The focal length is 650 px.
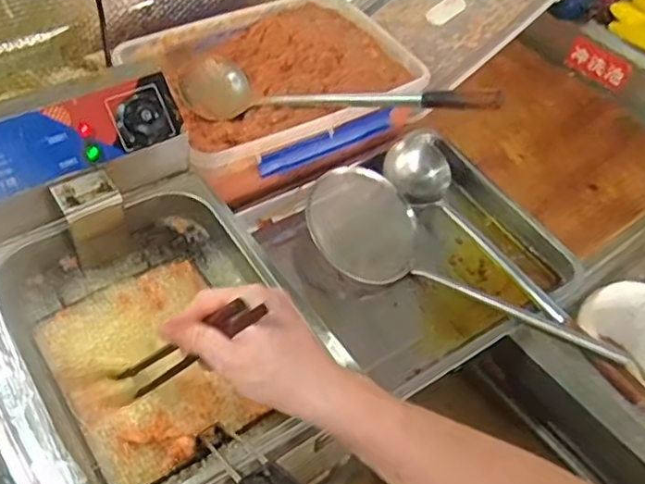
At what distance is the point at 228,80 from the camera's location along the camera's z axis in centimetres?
95.6

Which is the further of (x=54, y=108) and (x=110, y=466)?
(x=54, y=108)

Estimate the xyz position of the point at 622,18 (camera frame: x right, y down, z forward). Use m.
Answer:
(0.450, -0.339, 1.025)

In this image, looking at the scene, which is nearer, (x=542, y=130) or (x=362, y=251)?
(x=362, y=251)

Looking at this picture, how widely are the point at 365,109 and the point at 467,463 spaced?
0.56 metres

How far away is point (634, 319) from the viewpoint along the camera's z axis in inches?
41.73

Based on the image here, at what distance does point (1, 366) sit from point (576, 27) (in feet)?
3.35

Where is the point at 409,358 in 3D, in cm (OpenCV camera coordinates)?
(11.9, 16.2, 93.0)

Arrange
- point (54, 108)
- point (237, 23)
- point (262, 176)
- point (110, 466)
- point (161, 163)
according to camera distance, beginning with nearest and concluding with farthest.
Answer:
point (110, 466) → point (54, 108) → point (161, 163) → point (262, 176) → point (237, 23)

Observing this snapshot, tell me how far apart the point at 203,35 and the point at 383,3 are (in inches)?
14.60

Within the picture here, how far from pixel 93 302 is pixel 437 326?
1.518 ft

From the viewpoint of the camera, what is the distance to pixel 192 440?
575 mm

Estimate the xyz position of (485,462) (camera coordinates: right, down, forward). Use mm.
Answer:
(101, 138, 426)

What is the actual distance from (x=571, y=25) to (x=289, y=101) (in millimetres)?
541

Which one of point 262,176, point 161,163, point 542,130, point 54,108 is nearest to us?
point 54,108

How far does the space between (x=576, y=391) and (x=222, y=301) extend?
55.5 centimetres

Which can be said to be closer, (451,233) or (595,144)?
(451,233)

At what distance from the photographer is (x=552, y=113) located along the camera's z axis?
1108 millimetres

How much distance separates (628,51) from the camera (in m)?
1.08

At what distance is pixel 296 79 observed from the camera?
3.091 feet

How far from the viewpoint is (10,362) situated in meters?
0.57

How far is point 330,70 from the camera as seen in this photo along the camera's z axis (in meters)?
0.95

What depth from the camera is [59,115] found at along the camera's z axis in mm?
634
